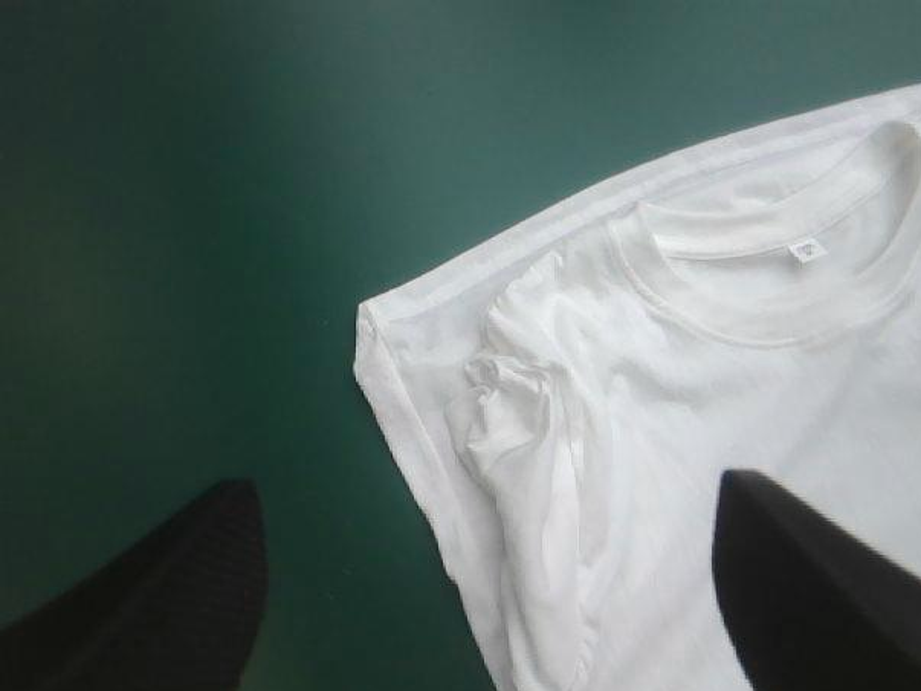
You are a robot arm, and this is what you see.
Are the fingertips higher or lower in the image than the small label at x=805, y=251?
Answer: lower
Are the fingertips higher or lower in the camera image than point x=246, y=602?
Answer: higher
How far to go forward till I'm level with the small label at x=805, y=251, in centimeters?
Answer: 30.0 cm
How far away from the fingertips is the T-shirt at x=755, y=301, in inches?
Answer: 12.9 in
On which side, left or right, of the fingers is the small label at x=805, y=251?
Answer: right
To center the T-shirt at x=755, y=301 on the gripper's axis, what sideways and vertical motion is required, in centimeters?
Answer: right: 14.8 cm; down: 5.9 cm
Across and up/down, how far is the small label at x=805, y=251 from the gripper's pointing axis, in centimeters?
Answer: right: 17.7 cm; down: 3.5 cm
